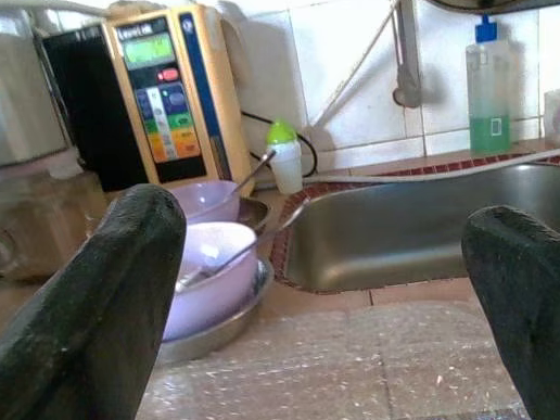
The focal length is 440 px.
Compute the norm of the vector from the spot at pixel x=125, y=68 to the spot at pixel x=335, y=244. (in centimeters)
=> 40.4 centimeters
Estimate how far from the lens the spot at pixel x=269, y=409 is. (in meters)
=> Approximately 0.279 meters.
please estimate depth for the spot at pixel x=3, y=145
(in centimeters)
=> It's about 49.2 centimeters away.
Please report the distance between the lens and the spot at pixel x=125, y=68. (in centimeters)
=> Looks like 58.9 centimeters.
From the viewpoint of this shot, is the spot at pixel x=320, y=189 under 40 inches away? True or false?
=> True.
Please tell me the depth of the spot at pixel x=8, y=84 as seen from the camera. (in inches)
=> 19.1 inches or so.
